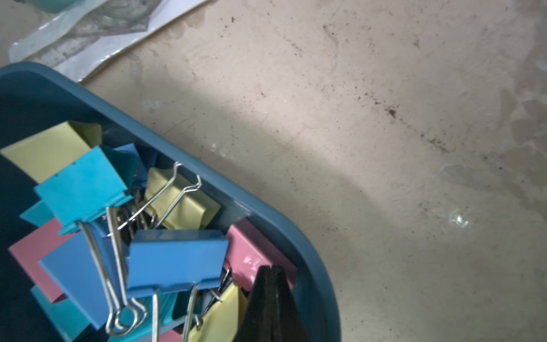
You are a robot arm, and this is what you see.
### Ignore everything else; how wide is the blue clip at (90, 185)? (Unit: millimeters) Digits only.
32

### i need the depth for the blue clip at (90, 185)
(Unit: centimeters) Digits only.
11.5

